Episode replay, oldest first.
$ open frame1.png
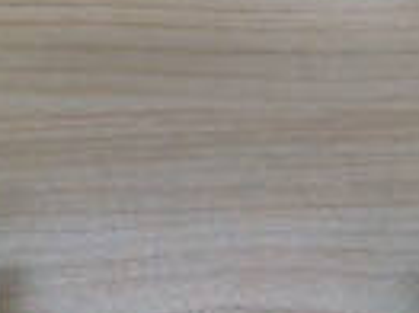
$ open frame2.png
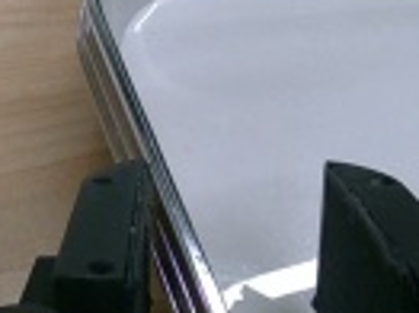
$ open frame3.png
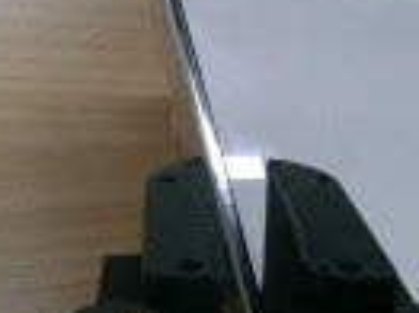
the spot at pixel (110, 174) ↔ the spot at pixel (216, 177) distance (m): 0.063
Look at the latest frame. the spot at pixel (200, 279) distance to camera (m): 0.073
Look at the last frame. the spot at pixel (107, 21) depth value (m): 0.185
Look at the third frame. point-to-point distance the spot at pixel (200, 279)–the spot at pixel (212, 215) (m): 0.016
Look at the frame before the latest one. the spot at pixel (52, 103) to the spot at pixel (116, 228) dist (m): 0.074
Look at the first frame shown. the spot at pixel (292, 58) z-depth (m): 0.124
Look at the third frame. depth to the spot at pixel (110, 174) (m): 0.152
